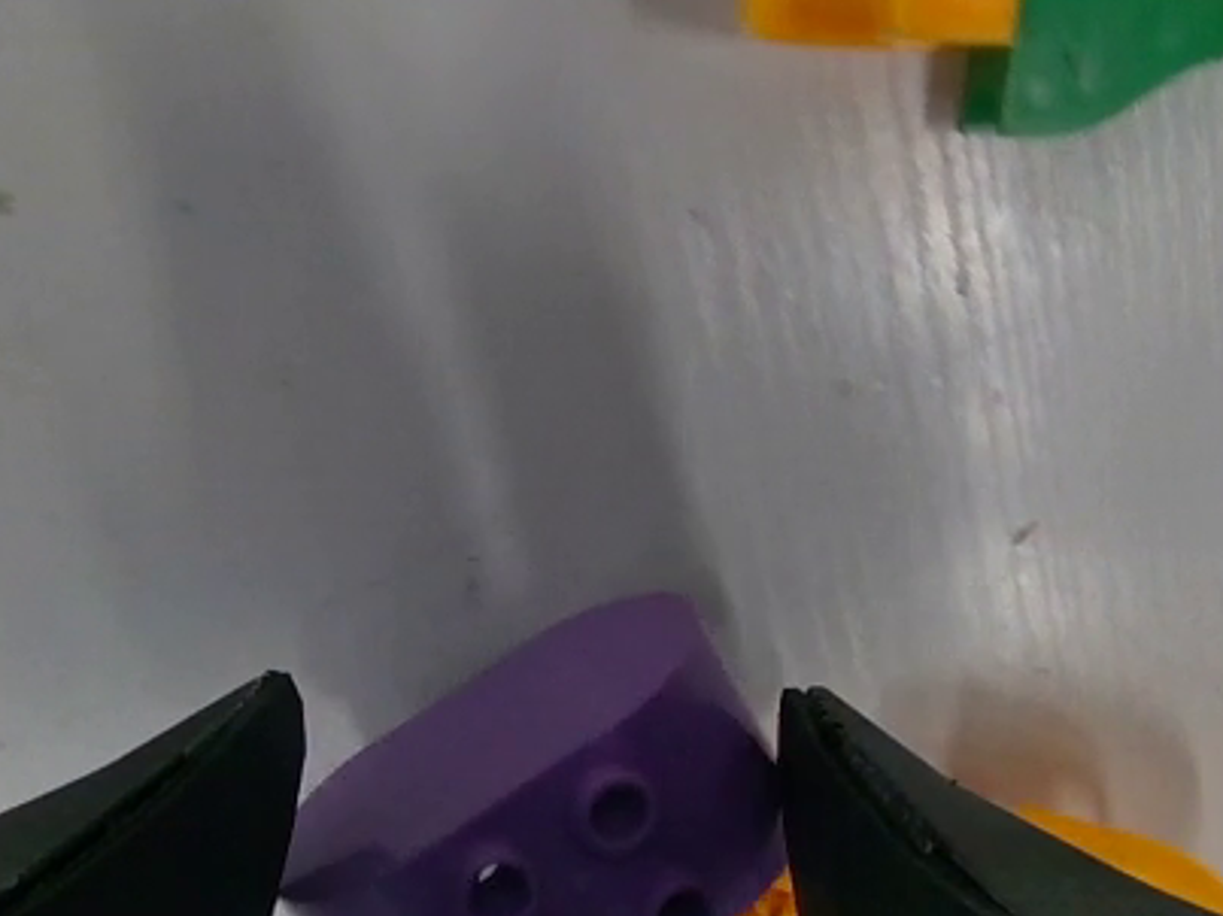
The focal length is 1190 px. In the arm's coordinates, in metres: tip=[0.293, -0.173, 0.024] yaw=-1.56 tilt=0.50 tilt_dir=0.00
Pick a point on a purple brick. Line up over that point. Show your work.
Purple brick: at (565, 826)
Where the gripper would land: (537, 709)
Error right in the picture ≈ 0.004 m
Error up in the picture ≈ -0.003 m
Picture right, in the arm's axes = (cos(yaw), sin(yaw)) = (cos(-1.56), sin(-1.56)) = (0.011, -1.000)
Picture up, in the arm's axes = (-sin(yaw), cos(yaw)) = (1.000, 0.011)
Move = error right × picture right + error up × picture up = 0.004 × (0.011, -1.000) + (-0.003) × (1.000, 0.011) = (-0.003, -0.004) m
New position = tip + move = (0.293, -0.173) + (-0.003, -0.004) = (0.290, -0.177) m
Distance to move = √((-0.003)² + (-0.004)²) = 0.005 m
Already lined up (within 0.02 m)? 0.005 < 0.02, so yes
